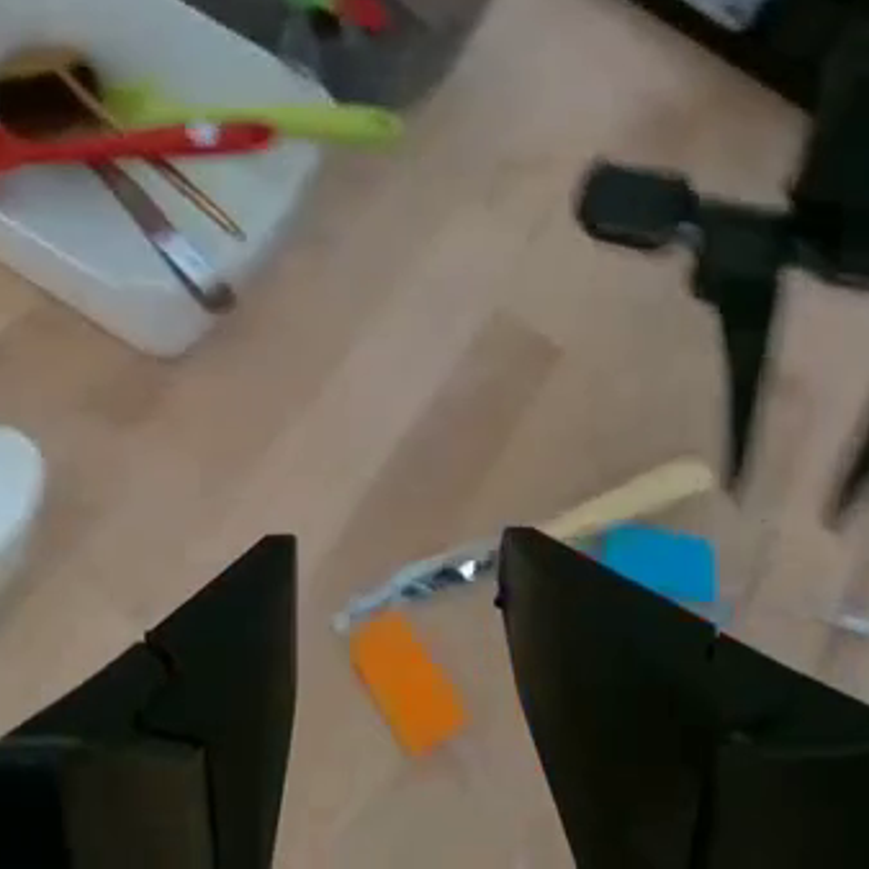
gripper needs to line up with the red spoon located at (x=39, y=145) — move left or right? left
In the camera view, which horizontal direction from the gripper is the orange spatula located at (x=407, y=682) in? right
To put the orange spatula located at (x=407, y=682) at the red spoon located at (x=39, y=145), which way in the frame must it move? Answer with up or down. up
